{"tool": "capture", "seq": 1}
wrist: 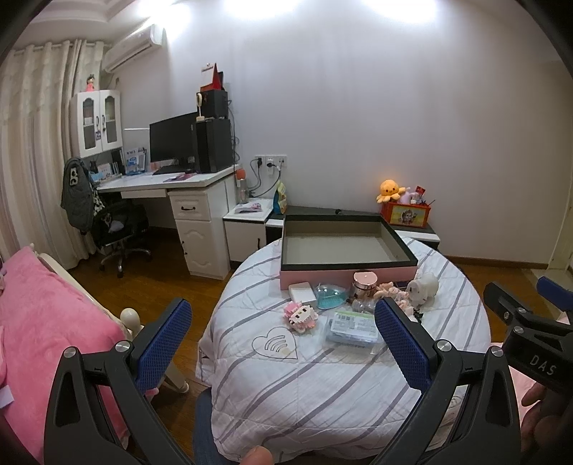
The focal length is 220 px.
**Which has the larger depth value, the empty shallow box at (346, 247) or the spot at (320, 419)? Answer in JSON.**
{"result": "empty shallow box at (346, 247)"}

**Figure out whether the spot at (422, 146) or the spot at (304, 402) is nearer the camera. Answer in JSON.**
{"result": "spot at (304, 402)"}

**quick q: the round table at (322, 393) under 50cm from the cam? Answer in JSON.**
{"result": true}

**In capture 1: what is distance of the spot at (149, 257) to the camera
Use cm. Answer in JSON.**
{"result_cm": 178.5}

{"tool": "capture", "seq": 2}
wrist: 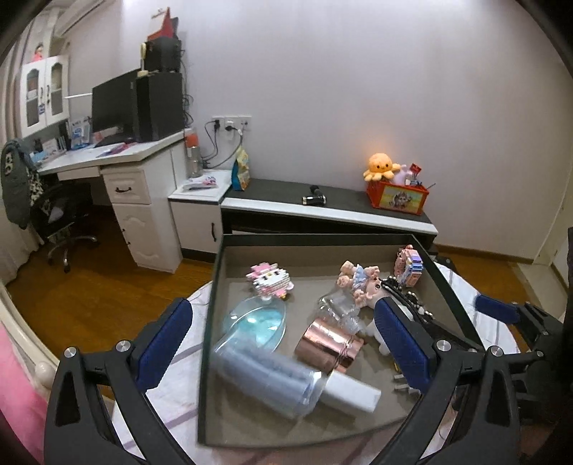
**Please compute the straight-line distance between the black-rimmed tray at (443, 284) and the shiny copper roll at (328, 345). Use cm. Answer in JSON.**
{"result_cm": 17.7}

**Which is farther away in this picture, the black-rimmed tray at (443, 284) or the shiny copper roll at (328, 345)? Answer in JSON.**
{"result": "black-rimmed tray"}

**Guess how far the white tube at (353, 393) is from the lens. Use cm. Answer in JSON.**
{"result_cm": 13.6}

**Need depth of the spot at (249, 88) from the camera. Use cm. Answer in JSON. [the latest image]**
{"result_cm": 102.0}

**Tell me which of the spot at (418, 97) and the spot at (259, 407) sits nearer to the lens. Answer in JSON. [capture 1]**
{"result": "spot at (259, 407)"}

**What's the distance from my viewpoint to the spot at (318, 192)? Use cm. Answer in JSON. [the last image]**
{"result_cm": 114.8}

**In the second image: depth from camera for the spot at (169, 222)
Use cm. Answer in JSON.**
{"result_cm": 109.6}

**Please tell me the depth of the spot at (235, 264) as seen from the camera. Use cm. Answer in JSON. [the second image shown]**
{"result_cm": 28.2}

